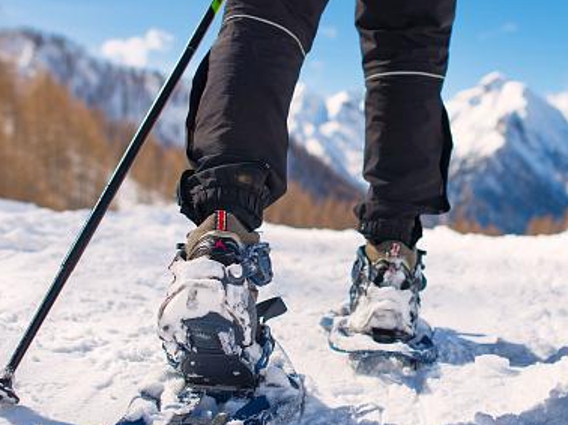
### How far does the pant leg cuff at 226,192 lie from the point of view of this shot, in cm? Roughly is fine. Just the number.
113

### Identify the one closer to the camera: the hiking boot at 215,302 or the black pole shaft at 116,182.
hiking boot

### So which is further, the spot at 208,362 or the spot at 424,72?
spot at 424,72

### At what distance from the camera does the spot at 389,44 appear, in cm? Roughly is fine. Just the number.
150

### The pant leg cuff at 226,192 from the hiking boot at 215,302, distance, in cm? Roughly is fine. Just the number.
16

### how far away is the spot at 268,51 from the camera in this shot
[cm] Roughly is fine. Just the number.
122

